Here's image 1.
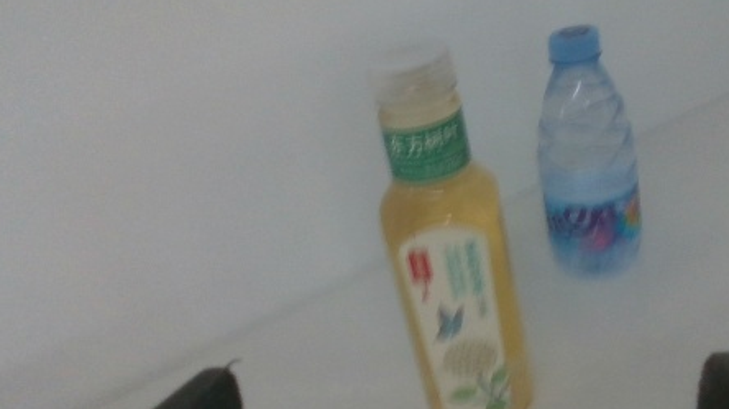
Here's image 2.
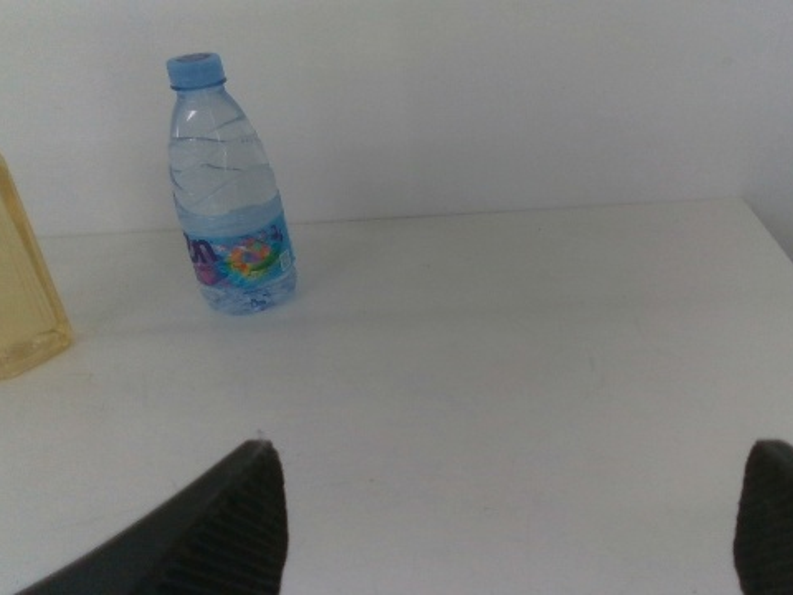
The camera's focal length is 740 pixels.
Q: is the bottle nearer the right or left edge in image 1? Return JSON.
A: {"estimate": "right"}
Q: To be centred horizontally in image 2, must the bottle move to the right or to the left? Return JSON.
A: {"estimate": "right"}
